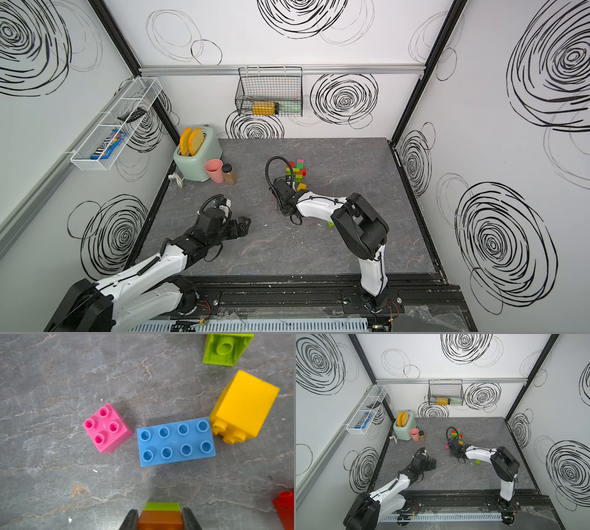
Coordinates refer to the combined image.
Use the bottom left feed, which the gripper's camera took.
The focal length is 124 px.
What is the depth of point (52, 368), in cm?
14.6
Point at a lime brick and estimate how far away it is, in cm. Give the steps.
Location: (162, 506)
Edge pixels: (145, 506), (180, 506)
Size in the image = 180 - 145 = 35 px
Actual size ≈ 3.1 cm
Depth = focal length * actual size / size in the image = 124 * 3.1 / 35 = 11.0 cm
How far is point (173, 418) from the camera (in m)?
0.128
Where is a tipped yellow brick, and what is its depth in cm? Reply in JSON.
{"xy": [243, 407], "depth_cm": 9.3}
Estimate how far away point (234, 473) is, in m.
0.118
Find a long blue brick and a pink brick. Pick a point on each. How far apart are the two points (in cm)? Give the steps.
Long blue brick: at (176, 441), depth ≈ 10.8 cm
Pink brick: at (106, 428), depth ≈ 11.4 cm
Difference in the image plane ≈ 6.4 cm
Depth difference = 11.4 - 10.8 = 0.6 cm
Distance = sqrt(difference in the image plane^2 + depth difference^2) = sqrt(6.4^2 + 0.6^2) = 6.4 cm
